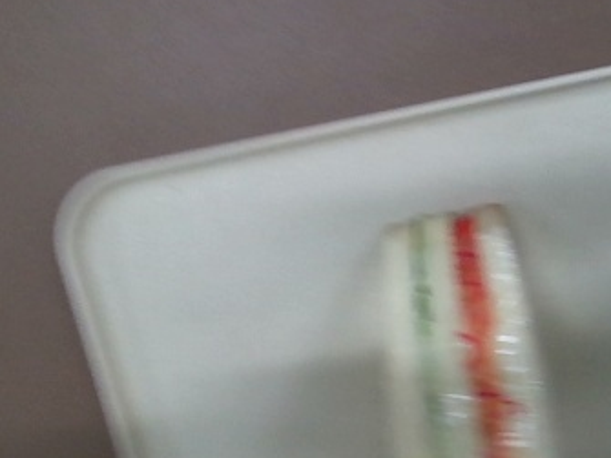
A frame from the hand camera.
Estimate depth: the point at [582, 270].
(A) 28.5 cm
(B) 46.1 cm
(A)
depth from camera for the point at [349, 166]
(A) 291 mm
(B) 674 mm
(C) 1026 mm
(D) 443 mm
(A)
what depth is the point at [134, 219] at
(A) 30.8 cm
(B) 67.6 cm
(A)
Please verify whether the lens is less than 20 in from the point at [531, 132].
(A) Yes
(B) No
(A)
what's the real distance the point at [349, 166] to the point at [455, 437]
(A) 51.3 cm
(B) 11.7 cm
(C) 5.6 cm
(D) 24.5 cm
(B)
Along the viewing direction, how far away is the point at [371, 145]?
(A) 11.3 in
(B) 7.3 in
(A)
